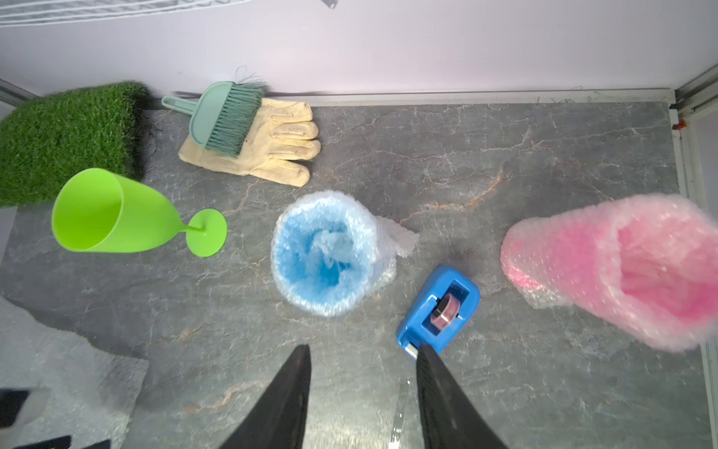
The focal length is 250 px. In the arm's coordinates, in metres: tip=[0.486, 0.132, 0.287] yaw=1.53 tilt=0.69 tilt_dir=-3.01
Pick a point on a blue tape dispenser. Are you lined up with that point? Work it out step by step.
Blue tape dispenser: at (445, 306)
Spot straight below the gripper: (389, 301)
Error right in the picture ≈ 0.068 m
Error up in the picture ≈ 0.000 m
Picture right, in the arm's axes = (cos(yaw), sin(yaw)) = (cos(1.53), sin(1.53)) = (0.041, 0.999)
Picture up, in the arm's axes = (-sin(yaw), cos(yaw)) = (-0.999, 0.041)
Move = error right × picture right + error up × picture up = 0.068 × (0.041, 0.999) + 0.000 × (-0.999, 0.041) = (0.003, 0.068) m
Goal = tip + move = (0.486, 0.132) + (0.003, 0.068) = (0.489, 0.200) m
Length of the move = √(0.003² + 0.068²) = 0.068 m
Lined up (within 0.02 m)? 0.068 ≥ 0.02, so no
